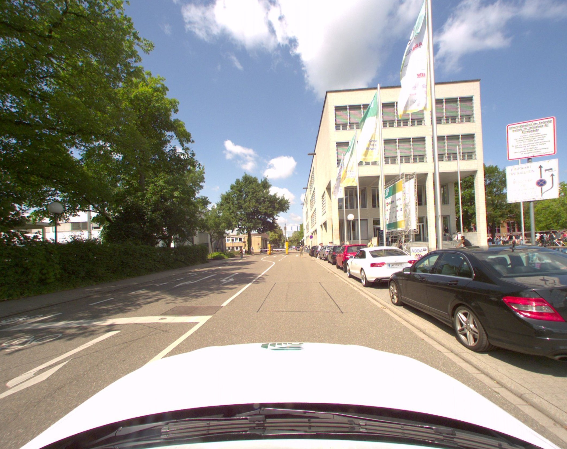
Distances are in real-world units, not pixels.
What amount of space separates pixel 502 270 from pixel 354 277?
8.89 m

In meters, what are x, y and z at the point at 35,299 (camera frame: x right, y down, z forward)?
(-9.61, 2.83, 9.73)

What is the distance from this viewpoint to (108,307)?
25.0 ft

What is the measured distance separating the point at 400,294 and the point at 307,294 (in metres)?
3.04

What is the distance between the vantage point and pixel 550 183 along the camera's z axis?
261ft

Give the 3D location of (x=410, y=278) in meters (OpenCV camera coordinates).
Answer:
(2.69, 1.13, 5.52)

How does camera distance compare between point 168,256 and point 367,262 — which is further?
point 168,256

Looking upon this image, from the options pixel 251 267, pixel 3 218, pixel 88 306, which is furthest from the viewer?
pixel 251 267

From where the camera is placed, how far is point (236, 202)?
57.5m

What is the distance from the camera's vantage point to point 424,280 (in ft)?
16.1

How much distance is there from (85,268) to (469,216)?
79.0 meters

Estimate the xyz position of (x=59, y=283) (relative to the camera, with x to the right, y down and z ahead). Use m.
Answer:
(-9.89, 2.54, 11.16)

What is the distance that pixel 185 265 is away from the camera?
2399cm

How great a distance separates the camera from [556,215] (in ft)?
83.0

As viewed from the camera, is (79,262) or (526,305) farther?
(79,262)

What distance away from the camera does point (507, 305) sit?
9.90ft

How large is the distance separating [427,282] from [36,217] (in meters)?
23.4

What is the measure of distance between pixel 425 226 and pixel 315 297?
108ft

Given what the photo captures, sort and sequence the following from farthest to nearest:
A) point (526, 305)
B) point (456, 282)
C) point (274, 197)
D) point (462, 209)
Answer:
point (274, 197) → point (462, 209) → point (456, 282) → point (526, 305)

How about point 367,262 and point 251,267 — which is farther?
point 251,267

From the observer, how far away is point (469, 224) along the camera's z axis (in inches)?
2595

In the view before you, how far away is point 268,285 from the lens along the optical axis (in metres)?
10.5

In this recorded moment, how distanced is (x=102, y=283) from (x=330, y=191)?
24103 millimetres
